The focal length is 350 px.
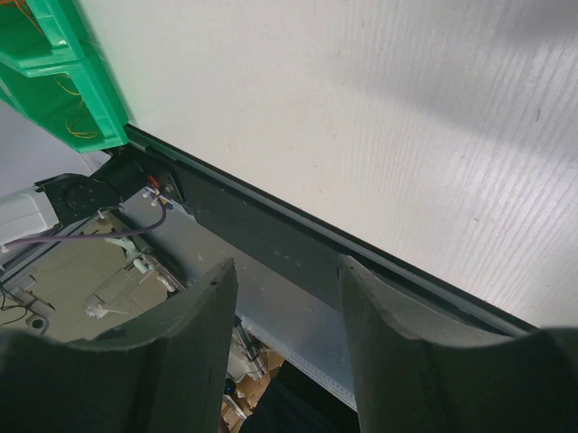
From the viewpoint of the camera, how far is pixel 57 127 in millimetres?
497

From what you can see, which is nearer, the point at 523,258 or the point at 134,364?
the point at 134,364

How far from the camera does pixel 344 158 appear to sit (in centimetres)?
27.9

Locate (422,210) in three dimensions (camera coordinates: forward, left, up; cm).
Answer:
(26.4, -9.9, 0.8)

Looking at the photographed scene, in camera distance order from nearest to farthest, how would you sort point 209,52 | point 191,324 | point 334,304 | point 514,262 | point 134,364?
1. point 134,364
2. point 191,324
3. point 514,262
4. point 209,52
5. point 334,304

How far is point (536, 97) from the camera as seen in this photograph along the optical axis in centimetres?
16.9

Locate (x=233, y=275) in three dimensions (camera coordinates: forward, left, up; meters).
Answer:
(0.138, 0.022, -0.021)

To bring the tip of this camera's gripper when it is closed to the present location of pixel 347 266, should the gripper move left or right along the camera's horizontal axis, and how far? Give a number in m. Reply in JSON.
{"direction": "right", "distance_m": 0.023}

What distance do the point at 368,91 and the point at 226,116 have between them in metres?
0.16

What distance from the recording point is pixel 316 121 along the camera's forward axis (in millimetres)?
272

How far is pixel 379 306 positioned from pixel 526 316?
24.3 cm

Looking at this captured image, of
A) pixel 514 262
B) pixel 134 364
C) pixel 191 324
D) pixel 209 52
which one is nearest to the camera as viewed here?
pixel 134 364

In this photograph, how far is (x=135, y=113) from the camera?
467mm

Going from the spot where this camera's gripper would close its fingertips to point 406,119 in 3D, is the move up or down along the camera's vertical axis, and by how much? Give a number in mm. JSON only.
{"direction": "up", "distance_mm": 82}

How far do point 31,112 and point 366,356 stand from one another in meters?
0.61

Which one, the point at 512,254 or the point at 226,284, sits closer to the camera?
the point at 226,284

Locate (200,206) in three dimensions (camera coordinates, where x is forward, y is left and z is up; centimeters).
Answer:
(52.9, 13.4, 2.3)

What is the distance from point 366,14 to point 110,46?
32.4cm

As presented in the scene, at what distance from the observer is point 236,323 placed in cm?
88.4

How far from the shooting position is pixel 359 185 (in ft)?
0.95

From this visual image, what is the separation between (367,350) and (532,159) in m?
0.16

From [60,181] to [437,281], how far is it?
19.04 inches

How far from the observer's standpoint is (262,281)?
1.923 ft

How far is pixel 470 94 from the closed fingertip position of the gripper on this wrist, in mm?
135

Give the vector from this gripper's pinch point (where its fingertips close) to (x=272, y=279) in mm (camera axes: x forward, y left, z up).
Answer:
(399, 26, -72)

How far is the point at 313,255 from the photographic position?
412mm

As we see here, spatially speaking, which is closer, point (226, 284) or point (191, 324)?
point (191, 324)
